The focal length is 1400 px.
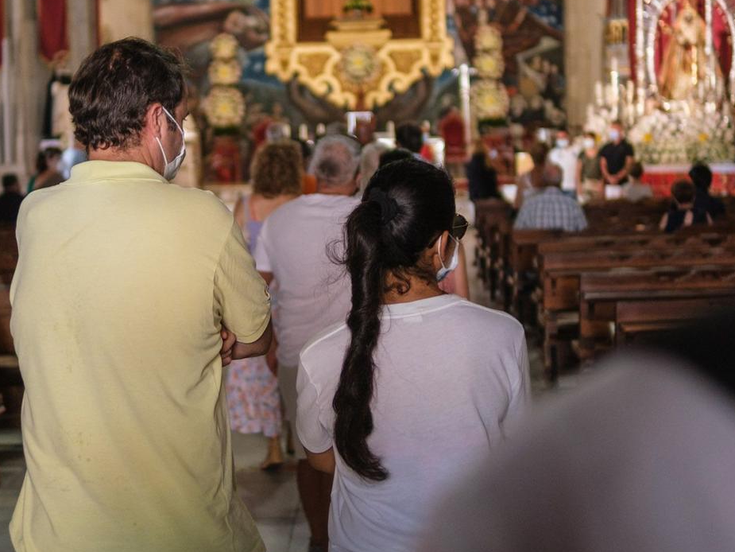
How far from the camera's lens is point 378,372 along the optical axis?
9.89 ft

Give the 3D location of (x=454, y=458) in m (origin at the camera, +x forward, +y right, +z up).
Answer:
(2.97, 0.18, -0.38)

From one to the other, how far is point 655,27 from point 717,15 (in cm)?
80

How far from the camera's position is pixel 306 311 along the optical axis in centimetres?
564

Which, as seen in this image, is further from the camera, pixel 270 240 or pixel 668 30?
pixel 668 30

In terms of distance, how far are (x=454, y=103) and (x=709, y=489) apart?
28640 mm

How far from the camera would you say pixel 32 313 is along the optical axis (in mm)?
2739

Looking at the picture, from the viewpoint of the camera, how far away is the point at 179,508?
8.80 ft

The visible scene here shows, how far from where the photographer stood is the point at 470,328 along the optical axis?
300cm

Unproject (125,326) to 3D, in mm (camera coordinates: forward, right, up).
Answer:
(2694, -466, -97)

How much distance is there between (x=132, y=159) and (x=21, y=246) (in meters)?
0.30

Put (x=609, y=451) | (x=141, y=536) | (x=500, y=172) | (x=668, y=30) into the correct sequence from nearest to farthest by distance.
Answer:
1. (x=609, y=451)
2. (x=141, y=536)
3. (x=668, y=30)
4. (x=500, y=172)

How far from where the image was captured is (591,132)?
65.1 ft

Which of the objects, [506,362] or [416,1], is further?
[416,1]

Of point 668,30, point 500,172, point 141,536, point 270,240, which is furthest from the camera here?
point 500,172

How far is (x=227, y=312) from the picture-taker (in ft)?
9.27

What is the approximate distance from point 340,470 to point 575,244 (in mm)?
7208

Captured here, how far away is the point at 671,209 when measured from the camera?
12155mm

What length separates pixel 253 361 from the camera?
705cm

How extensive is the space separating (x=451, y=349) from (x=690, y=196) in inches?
356

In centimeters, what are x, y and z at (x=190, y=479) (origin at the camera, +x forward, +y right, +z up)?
(269, -34, -39)

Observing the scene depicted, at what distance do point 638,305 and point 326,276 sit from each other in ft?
7.36

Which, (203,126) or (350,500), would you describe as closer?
(350,500)
